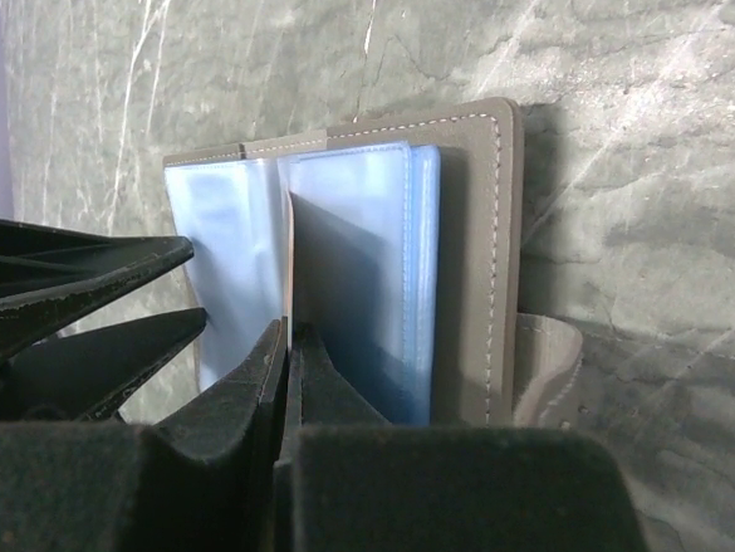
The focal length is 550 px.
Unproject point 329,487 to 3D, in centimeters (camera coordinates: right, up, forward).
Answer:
(-0.2, -1.2, 3.1)

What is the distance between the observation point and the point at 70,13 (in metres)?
0.309

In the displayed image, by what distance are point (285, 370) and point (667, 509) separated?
72 millimetres

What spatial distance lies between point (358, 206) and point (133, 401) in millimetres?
245

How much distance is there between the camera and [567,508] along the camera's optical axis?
0.031 metres

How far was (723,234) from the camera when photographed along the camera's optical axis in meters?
0.089

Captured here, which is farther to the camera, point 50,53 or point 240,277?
point 50,53

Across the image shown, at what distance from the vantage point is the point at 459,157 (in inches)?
4.54

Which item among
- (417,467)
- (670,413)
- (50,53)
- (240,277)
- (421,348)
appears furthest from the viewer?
(50,53)

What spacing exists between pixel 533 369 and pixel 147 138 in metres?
0.209

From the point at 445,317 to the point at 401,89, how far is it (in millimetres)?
55

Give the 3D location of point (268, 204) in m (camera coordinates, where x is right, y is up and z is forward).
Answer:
(-0.030, 0.021, 0.161)

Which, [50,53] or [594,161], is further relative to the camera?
[50,53]

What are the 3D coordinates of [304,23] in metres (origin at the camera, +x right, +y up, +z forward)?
(-0.018, 0.073, 0.154)

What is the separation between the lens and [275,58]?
0.166 m

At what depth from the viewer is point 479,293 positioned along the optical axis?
0.115 m

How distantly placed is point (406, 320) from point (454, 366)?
1.4 centimetres

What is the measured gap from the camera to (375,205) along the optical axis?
130mm

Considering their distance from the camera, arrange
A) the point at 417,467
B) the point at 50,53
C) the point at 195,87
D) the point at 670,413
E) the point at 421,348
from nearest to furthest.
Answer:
the point at 417,467, the point at 670,413, the point at 421,348, the point at 195,87, the point at 50,53

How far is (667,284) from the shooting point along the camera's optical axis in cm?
9.5

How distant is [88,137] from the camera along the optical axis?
1.033ft
